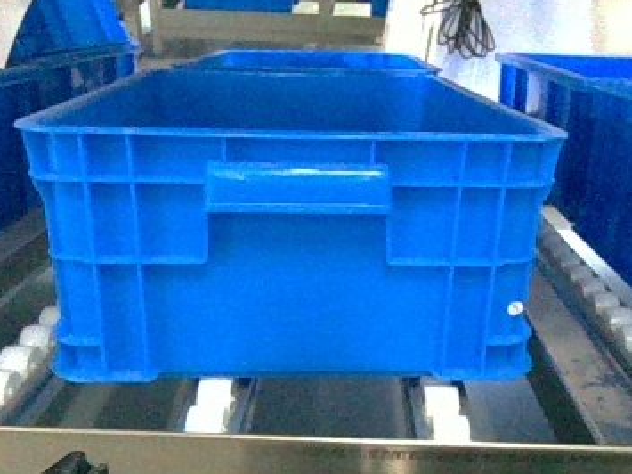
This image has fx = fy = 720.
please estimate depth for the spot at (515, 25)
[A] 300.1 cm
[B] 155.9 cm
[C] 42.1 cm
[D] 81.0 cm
[B]
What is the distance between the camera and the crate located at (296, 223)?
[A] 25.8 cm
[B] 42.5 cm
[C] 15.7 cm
[B]
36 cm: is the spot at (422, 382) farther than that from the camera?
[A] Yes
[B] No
[A]
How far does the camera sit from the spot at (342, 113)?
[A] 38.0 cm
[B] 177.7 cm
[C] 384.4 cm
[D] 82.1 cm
[D]
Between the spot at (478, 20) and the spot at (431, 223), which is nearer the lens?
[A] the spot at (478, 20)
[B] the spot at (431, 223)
[B]
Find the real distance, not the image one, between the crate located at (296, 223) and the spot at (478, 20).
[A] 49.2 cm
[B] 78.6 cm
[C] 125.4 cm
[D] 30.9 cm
[C]
